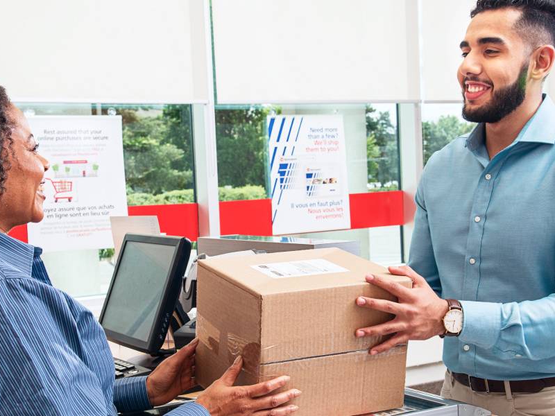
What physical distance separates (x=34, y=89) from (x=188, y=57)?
0.91m

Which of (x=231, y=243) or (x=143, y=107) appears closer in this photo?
(x=231, y=243)

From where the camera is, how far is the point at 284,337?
1.14 metres

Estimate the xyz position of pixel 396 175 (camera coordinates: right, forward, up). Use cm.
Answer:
(86, 498, 23)

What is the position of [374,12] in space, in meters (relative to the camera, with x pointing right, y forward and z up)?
(0.65, 4.64, 1.32)

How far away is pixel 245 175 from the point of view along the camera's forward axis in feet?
14.4

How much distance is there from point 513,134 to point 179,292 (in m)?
1.00

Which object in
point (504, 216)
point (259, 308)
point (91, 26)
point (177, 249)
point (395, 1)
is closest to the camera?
point (259, 308)

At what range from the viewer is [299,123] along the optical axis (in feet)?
15.0

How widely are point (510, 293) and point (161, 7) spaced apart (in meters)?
2.96

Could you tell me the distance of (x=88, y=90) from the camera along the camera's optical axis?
3750 millimetres

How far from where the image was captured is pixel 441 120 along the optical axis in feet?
16.4

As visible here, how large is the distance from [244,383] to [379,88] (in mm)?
3702

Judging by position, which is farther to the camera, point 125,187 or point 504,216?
point 125,187

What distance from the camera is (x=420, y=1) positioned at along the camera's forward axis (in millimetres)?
4760

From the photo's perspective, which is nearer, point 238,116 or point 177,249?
point 177,249

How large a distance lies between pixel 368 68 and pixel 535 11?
3.00m

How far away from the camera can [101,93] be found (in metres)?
3.79

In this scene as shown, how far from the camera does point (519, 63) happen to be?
5.30 ft

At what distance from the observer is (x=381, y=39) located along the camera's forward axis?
4.65m

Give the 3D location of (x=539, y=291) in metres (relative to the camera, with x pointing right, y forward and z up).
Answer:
(0.59, 1.57, -0.19)

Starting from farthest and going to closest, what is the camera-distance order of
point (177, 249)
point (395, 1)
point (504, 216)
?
point (395, 1) → point (177, 249) → point (504, 216)

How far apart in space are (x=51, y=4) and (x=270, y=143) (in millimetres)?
1583
